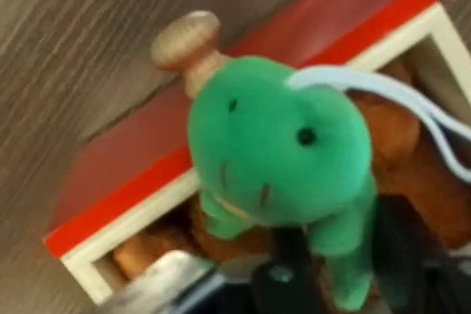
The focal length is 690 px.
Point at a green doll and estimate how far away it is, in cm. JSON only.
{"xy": [277, 131], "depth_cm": 14.0}
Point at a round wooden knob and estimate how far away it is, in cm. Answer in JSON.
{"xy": [185, 53], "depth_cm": 19.5}
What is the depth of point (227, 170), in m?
0.144
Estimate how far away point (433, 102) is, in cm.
18.9
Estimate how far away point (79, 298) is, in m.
0.285
